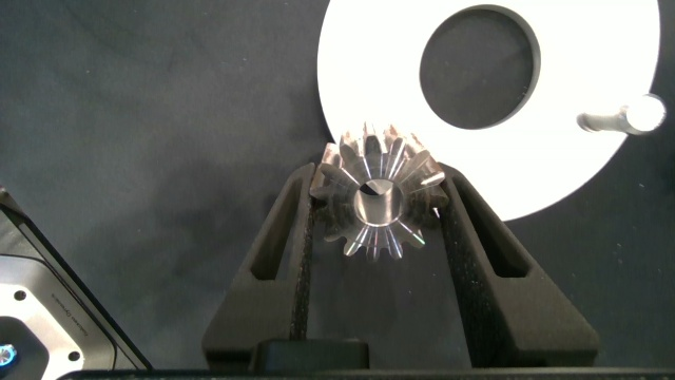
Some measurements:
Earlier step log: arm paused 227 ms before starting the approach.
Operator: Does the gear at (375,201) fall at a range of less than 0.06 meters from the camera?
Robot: no
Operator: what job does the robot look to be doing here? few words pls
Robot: picking up or placing a metal gear
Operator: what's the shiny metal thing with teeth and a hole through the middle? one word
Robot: gear
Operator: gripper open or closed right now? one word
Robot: closed
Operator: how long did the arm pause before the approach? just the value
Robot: 227 ms
